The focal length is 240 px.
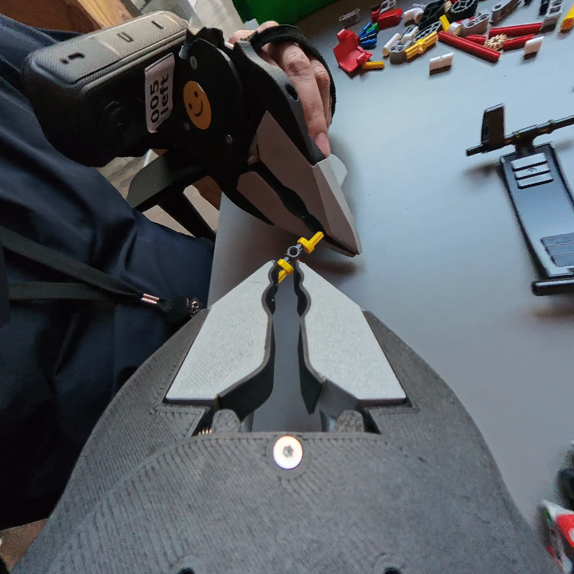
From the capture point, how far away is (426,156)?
0.179 m

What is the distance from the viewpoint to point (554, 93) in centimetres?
15.2

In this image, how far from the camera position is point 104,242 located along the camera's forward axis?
25.1 centimetres

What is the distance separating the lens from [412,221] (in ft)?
0.550

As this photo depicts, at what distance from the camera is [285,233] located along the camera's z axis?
219 mm

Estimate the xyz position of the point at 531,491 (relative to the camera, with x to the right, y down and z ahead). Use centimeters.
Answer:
(10.5, 8.8, 10.4)

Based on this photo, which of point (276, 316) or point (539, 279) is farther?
point (276, 316)

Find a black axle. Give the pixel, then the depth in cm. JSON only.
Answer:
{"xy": [521, 136], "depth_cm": 14.2}

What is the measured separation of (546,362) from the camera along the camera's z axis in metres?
0.115

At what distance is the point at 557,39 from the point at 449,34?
74 millimetres

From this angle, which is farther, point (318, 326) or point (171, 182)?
point (171, 182)

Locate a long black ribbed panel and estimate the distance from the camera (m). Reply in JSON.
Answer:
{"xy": [540, 205], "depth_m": 0.136}

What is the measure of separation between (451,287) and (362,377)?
0.109 meters

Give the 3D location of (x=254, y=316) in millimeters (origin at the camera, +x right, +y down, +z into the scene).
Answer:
(-13, 11, 92)

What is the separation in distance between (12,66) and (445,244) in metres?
0.397

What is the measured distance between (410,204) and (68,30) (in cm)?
89.5

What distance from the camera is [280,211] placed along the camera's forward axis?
173 mm

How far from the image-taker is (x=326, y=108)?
18.3 cm

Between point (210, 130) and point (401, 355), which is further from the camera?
point (210, 130)
